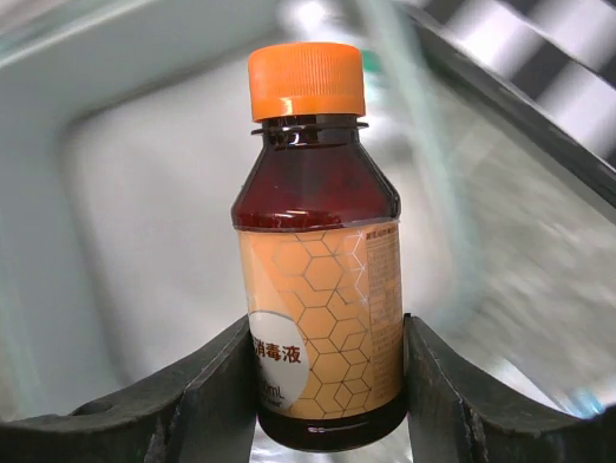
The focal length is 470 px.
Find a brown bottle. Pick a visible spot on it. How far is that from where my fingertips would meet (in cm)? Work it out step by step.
Where the fingertips would meet: pixel (333, 325), depth ≈ 14.9 cm
Brown bottle: pixel (315, 208), depth ≈ 10.6 cm
Forward = object depth − fingertip depth = 10.6 − 14.9 = -4.3 cm
Right of the fingertips ≈ -0.3 cm
Down from the fingertips ≈ -3.2 cm
Total distance = √(forward² + right² + down²) = √((-4.3)² + (-0.3)² + (-3.2)²) = 5.4 cm
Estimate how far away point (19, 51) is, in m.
0.260
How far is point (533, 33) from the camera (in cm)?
27.4
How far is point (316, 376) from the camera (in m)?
0.114
